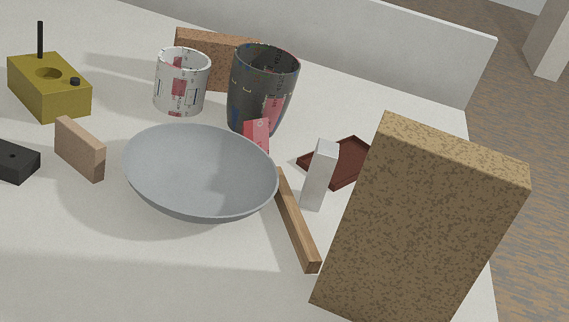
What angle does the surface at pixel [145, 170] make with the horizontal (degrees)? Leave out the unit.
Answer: 35
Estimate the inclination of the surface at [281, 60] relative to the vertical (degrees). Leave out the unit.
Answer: 1
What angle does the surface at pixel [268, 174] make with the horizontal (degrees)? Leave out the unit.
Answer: 59
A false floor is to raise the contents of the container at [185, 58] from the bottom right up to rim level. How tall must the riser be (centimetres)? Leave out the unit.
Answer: 6.8
